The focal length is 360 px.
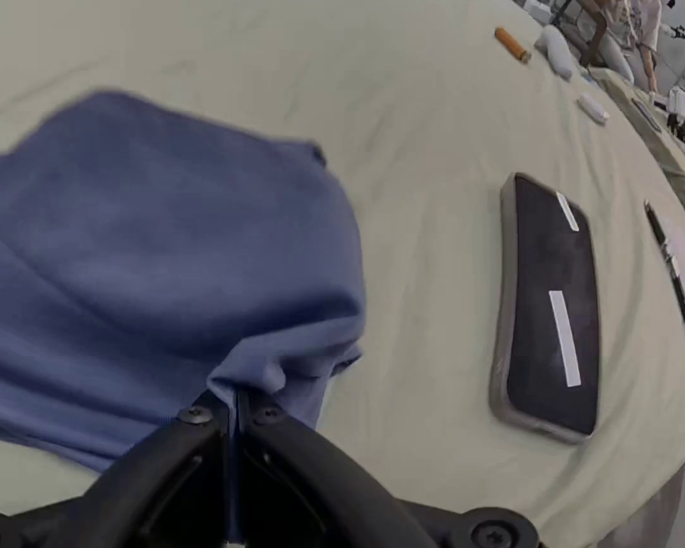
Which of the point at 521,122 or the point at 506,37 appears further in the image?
the point at 506,37

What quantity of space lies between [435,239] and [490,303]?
0.05 meters

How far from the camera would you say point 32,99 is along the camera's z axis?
0.17 m

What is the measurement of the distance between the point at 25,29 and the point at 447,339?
461 millimetres

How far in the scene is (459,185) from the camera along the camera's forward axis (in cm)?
24.0

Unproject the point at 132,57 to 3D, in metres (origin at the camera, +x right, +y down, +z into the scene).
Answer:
(-0.160, -0.175, 0.219)

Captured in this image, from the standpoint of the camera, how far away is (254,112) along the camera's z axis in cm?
21.8

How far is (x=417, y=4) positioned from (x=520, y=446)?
0.53 metres

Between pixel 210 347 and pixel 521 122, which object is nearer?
pixel 210 347

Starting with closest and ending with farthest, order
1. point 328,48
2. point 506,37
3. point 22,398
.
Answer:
point 22,398 < point 328,48 < point 506,37

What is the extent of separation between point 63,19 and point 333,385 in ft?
1.36

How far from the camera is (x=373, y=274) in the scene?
18.7cm

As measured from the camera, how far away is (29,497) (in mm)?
95

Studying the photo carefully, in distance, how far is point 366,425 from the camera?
152 mm

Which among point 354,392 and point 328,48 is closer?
point 354,392

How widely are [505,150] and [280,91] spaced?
190 millimetres

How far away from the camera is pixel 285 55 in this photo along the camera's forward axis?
0.855 feet

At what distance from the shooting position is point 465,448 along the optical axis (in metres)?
0.16

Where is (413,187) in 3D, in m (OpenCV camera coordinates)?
(0.046, -0.053, 0.225)

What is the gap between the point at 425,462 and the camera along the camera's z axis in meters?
0.15

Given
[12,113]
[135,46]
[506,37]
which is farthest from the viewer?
[506,37]

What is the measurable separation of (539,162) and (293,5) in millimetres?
295

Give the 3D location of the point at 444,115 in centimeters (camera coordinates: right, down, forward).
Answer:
(8.9, -12.6, 27.7)
